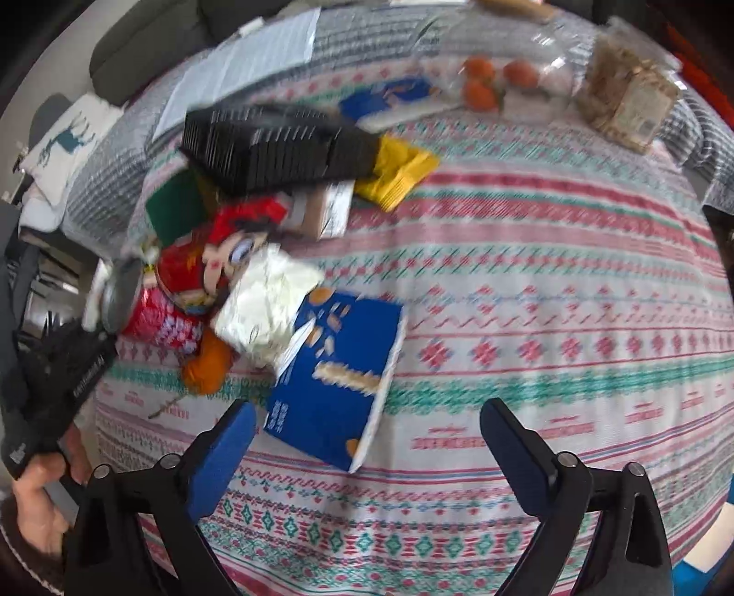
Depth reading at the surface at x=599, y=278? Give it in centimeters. roughly 14.4 cm
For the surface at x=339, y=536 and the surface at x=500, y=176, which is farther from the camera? the surface at x=500, y=176
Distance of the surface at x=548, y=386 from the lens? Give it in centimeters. roughly 13.7 cm
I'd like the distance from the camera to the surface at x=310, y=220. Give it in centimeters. roughly 16.4 cm
